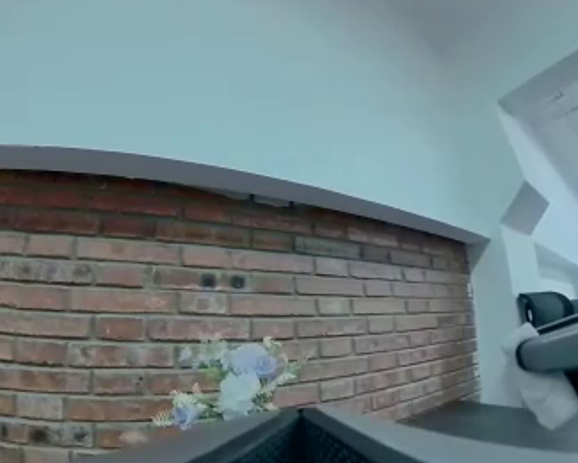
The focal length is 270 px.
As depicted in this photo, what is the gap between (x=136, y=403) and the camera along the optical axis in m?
0.440

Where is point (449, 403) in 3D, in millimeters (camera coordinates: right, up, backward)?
(598, -617, -774)

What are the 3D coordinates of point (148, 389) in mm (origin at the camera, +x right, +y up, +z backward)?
(-298, -323, -463)

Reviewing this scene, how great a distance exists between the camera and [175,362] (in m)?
0.506

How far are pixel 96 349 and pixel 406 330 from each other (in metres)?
0.877

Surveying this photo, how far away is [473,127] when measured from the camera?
3.776 feet

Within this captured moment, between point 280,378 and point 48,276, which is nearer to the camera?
point 280,378

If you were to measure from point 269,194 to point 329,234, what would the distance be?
8.90 inches

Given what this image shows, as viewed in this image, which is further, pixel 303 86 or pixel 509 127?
pixel 509 127

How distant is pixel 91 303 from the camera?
0.475 meters

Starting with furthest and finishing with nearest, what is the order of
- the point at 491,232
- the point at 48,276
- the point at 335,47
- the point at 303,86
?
the point at 491,232
the point at 335,47
the point at 303,86
the point at 48,276

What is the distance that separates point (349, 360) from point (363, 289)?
21.9 cm

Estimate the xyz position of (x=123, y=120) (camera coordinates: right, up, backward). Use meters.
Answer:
(-0.342, 0.241, -0.501)

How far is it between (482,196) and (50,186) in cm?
152.9

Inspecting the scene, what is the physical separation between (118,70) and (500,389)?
1.643 m

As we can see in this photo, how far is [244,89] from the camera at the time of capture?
660 millimetres

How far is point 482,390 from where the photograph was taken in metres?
0.869

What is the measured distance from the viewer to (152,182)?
61.9cm

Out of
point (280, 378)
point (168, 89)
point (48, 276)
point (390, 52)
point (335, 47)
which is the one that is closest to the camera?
point (280, 378)

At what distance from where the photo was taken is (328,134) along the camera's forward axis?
0.735 meters

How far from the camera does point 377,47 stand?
108.9 cm

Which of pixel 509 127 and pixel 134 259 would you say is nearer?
pixel 134 259

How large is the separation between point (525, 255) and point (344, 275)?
3.267 feet
